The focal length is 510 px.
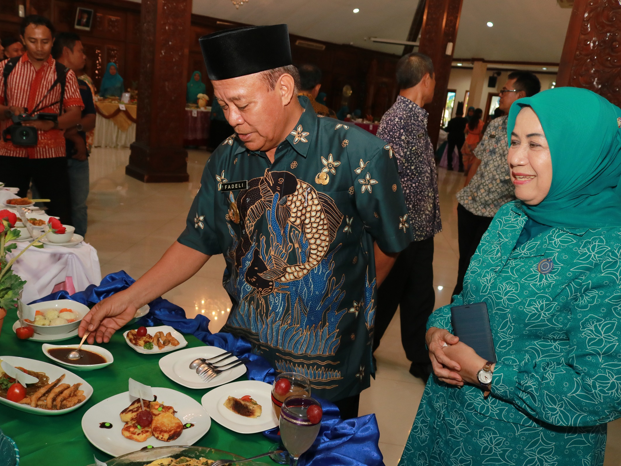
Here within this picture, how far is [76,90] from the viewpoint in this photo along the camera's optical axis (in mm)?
3524

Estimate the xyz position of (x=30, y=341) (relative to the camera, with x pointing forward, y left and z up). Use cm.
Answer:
(135, 75, -29)

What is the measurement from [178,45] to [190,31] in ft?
20.8

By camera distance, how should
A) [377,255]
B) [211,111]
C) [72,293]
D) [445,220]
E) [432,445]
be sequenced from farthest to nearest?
[211,111] → [445,220] → [72,293] → [377,255] → [432,445]

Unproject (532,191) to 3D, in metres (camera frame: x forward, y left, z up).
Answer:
(1.14, -0.50, 0.09)

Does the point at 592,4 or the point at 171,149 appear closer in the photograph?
the point at 592,4

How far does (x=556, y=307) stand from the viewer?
108 centimetres

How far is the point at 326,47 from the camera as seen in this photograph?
1572 centimetres

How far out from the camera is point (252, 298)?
142 centimetres

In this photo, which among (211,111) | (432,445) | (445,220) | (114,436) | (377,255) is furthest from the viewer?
(211,111)

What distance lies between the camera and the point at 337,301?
1399mm

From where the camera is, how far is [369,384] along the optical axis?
1526 millimetres

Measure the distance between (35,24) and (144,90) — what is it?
13.7 feet

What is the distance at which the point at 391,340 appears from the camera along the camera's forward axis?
3.42 m

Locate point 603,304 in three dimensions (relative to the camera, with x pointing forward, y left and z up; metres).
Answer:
(1.01, -0.58, -0.14)

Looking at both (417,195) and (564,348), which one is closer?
(564,348)

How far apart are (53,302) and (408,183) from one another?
186cm

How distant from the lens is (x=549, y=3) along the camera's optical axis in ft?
40.4

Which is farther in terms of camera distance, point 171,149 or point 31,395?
point 171,149

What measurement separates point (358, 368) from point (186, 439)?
0.61 m

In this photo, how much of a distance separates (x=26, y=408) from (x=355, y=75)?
16.8 m

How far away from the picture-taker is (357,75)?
55.2 feet

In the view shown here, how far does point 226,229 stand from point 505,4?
45.9ft
